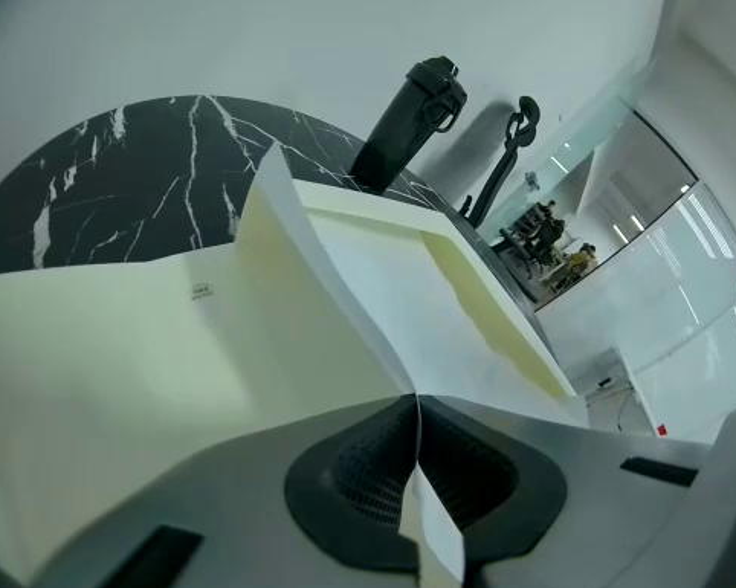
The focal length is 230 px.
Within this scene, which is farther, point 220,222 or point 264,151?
point 264,151

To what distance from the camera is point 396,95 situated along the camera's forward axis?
0.878 feet

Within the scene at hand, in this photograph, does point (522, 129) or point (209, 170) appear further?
point (522, 129)

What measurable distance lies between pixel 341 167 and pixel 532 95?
1119mm

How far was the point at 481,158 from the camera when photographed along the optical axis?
0.99 meters

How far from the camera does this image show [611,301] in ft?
5.01

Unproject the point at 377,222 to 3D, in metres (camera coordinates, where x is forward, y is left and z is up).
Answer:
(0.181, -0.007, 0.058)

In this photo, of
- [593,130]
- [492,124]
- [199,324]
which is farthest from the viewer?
[593,130]

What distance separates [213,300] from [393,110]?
32.2cm

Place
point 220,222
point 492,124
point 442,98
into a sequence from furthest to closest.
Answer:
point 492,124 → point 442,98 → point 220,222

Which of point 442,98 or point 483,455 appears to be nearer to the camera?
point 483,455

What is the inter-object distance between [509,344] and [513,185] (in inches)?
64.85

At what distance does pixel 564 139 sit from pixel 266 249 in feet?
6.58

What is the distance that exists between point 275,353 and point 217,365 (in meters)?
0.03

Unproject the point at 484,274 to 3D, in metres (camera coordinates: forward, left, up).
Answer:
(0.234, -0.128, 0.022)

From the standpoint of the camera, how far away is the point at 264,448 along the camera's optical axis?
6.7 centimetres

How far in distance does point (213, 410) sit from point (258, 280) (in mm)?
87

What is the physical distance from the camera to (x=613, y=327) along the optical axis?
5.053 ft

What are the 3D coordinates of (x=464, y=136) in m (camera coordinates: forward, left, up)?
(0.837, -0.401, 0.700)

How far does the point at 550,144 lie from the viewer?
1.07 metres

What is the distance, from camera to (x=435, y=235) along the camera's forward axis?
0.23 meters

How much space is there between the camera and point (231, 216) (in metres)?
0.18

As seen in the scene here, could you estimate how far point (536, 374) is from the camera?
0.631 feet
